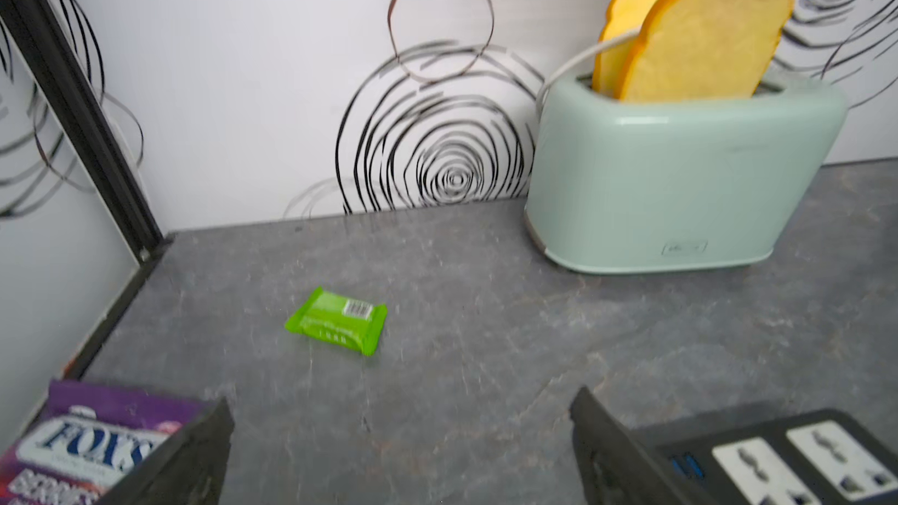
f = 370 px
**Question:** alignment move for the black power strip, in m? Round it.
**Answer:** right 0.22; down 0.12

**Question:** What's the approach-axis offset to the black power strip from the fingertips, in m? Round it. Digits only.
**Answer:** 0.06

